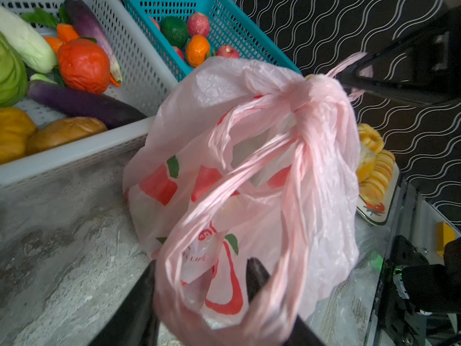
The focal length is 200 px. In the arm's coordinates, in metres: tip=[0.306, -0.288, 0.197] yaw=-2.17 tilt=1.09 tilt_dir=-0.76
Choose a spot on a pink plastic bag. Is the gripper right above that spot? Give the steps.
Pink plastic bag: at (234, 175)
Going straight down, the gripper lands at: (158, 291)
Gap right in the image ≈ 0.008 m
Gap up in the image ≈ 0.037 m
Image right, in the arm's axes = (cos(yaw), sin(yaw)) = (cos(-2.17), sin(-2.17)) = (-0.564, -0.826)
Image up, in the arm's axes = (-sin(yaw), cos(yaw)) = (0.826, -0.564)
Move = gap right × image right + gap up × image up = 0.008 × (-0.564, -0.826) + 0.037 × (0.826, -0.564) = (0.026, -0.027) m
Target = tip + move = (0.306, -0.288) + (0.026, -0.027) = (0.332, -0.315) m
Length of the move = √(0.026² + (-0.027)²) = 0.037 m
Lined up (within 0.02 m)? 0.037 ≥ 0.02, so no
